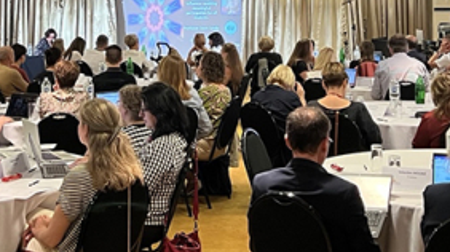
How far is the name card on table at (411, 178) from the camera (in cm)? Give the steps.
Endpoints: (385, 173), (432, 174)
Actual size ~ 19.0 cm
Size in the image = sqrt((432 - 385)**2 + (174 - 173)**2) = 47 px
Focal length ~ 990 px
Distance = focal length * actual size / size in the image = 990 * 19.0 / 47 = 400.2 cm
